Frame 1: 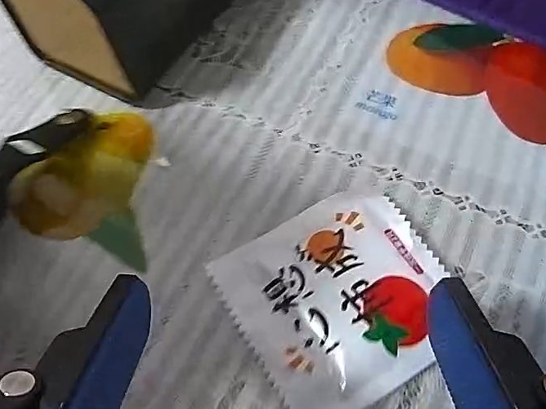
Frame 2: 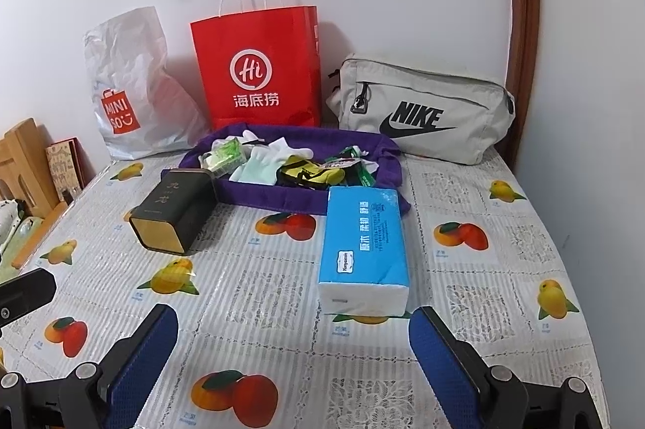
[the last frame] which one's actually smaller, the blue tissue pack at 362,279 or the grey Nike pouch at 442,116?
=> the blue tissue pack
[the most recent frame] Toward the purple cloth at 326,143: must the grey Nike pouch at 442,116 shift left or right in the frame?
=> left
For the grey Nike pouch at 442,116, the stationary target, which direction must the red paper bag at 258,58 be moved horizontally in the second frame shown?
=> right
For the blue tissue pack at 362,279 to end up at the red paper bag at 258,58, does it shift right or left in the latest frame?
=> left
